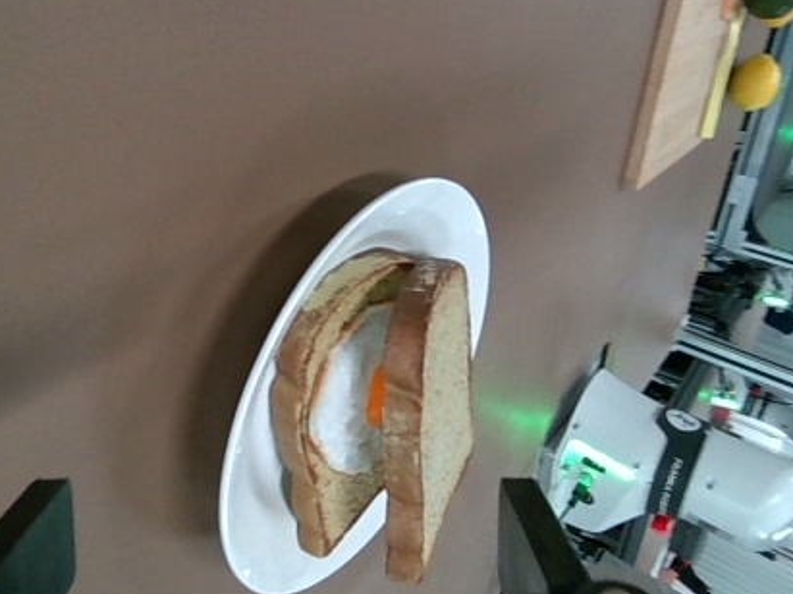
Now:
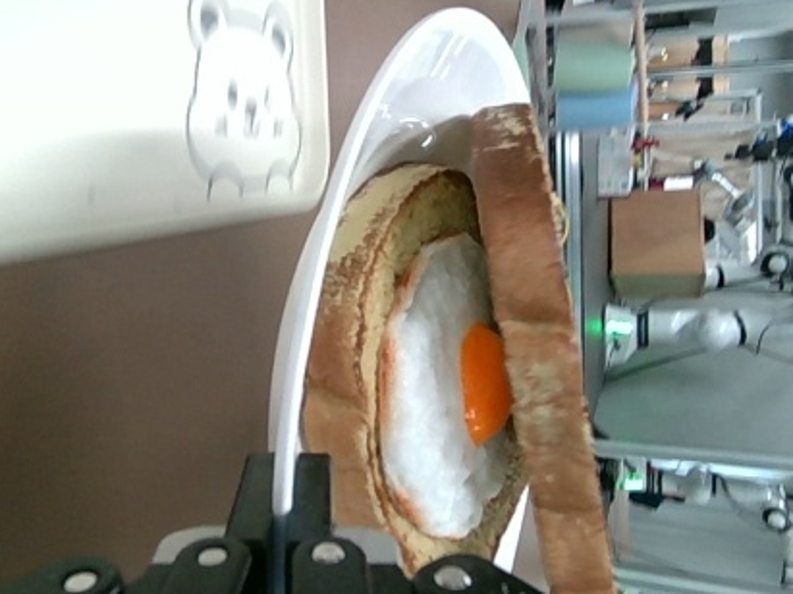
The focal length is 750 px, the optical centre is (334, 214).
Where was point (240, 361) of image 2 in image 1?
[463, 24]
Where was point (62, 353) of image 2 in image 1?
out of view
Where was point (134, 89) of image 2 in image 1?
out of view
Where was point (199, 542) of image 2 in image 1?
on the gripper
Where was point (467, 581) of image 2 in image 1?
on the gripper
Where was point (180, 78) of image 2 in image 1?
out of view
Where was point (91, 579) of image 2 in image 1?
on the gripper
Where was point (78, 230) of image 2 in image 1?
out of view
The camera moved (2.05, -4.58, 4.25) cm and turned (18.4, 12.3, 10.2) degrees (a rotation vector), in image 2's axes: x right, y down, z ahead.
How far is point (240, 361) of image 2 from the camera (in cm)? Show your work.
In image 1: (463, 24)
Lens distortion: small
With the camera's turn undone = (463, 24) rotated by (-18.4, -12.3, -10.2) degrees = (286, 264)
Disparity in y = 264 - 361 = -97 px
Pixels from centre = 264 - 214 = 50 px
Depth = (focal length · move down - pixels from centre · move ahead) / disparity = (750 · (-4.58) - 50 · 4.25) / (-97) = (-3435 - 212.5) / (-97) = -3647.5 / (-97) = 37.6 cm
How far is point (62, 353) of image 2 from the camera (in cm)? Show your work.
In image 1: out of view, so can't triangulate
Depth ≈ 26.3 cm
